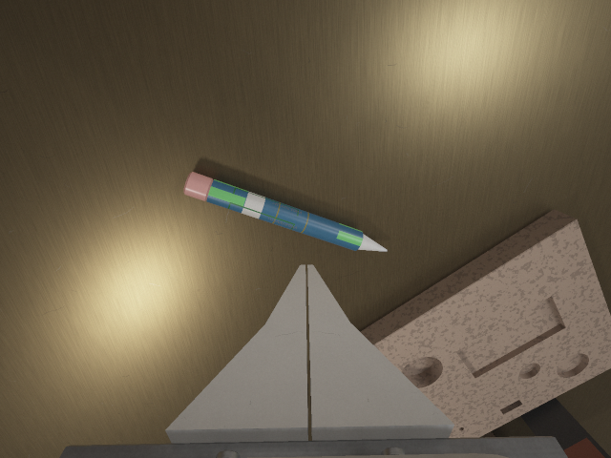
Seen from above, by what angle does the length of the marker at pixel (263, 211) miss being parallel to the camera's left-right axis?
about 23 degrees
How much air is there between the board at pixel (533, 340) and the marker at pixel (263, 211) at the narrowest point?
about 5 centimetres
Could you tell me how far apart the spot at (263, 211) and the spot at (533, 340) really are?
about 23 centimetres
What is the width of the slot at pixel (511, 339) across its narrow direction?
about 4 centimetres
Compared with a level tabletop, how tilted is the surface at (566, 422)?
about 90 degrees
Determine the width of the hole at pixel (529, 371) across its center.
about 2 centimetres
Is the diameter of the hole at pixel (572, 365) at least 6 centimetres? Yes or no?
no
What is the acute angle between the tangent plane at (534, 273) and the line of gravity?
about 90 degrees
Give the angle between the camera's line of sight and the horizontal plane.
about 65 degrees
